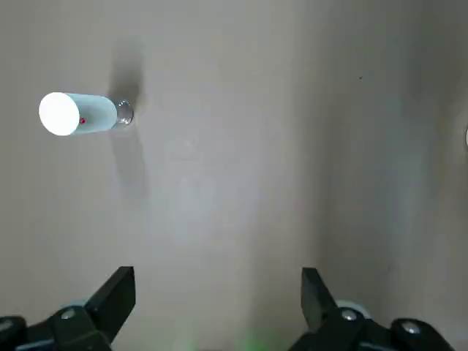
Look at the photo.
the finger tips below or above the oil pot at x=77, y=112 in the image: below
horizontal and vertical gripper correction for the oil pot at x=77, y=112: 213 mm left, then 112 mm up
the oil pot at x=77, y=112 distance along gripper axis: 244 mm
